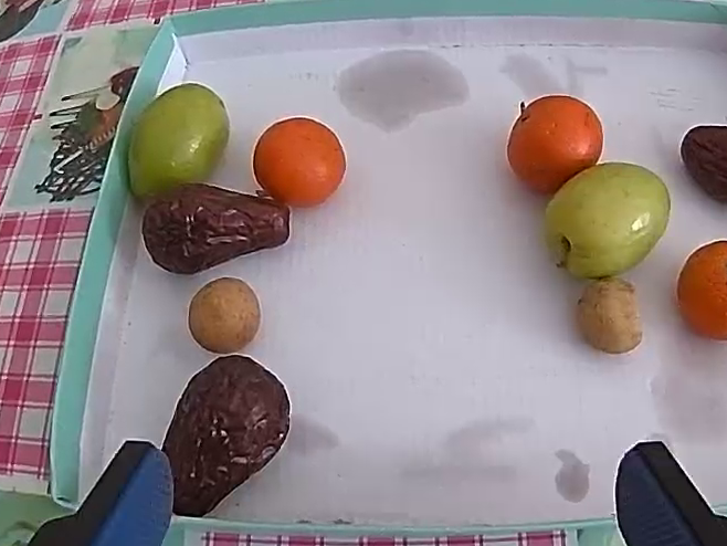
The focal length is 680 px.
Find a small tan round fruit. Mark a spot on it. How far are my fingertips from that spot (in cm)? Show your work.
Where the fingertips would meet: pixel (394, 458), depth: about 12.9 cm
Small tan round fruit: pixel (223, 312), depth: about 22.7 cm
Ahead = object depth - fingertip depth = 22.7 - 12.9 = 9.8 cm
Right of the fingertips: about -5.8 cm
Down from the fingertips: about -2.2 cm
Total distance = sqrt(ahead^2 + right^2 + down^2) = sqrt(9.8^2 + (-5.8)^2 + (-2.2)^2) = 11.6 cm
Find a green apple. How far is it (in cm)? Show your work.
Position in the image: (610, 212)
Edge pixels: (568, 180), (645, 257)
Span in pixels = sqrt((645 - 568)^2 + (257 - 180)^2) = 109 px
Real span: about 3.8 cm
Depth = focal length * real span / span in pixels = 680 * 3.8 / 109 = 23.7 cm
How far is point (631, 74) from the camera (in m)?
0.30
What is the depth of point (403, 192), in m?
0.27
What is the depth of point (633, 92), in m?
0.30
